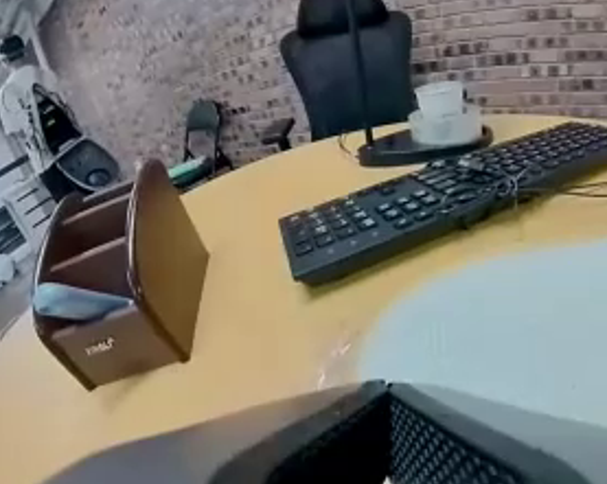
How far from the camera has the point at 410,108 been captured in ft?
3.986

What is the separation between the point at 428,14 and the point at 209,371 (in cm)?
159.4

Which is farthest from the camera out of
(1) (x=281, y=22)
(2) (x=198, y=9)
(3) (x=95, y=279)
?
(2) (x=198, y=9)

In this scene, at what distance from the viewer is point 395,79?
1.176 metres

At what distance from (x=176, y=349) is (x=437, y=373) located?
0.192m

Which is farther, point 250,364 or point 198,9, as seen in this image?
point 198,9

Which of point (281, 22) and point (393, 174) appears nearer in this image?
point (393, 174)

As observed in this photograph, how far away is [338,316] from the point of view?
0.803 ft

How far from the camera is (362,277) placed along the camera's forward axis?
0.893ft

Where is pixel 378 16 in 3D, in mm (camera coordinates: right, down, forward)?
(251, -869, 1091)

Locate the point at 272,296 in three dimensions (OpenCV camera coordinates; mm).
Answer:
(-27, 47, 291)

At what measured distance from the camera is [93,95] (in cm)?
315.7

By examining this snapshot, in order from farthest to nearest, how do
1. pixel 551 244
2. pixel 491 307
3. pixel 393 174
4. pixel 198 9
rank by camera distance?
pixel 198 9
pixel 393 174
pixel 551 244
pixel 491 307

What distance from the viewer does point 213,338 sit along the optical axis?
27.1 cm

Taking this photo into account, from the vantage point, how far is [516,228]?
0.252 metres

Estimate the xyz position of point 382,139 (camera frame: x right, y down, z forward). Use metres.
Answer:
(0.121, -0.165, 0.500)

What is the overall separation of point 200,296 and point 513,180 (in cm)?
31.4

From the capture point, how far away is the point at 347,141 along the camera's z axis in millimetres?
615

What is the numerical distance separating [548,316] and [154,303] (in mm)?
268

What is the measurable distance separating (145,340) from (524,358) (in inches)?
10.10

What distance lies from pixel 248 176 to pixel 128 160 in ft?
11.218

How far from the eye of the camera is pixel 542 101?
3.729 ft

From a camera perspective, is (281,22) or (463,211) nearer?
(463,211)
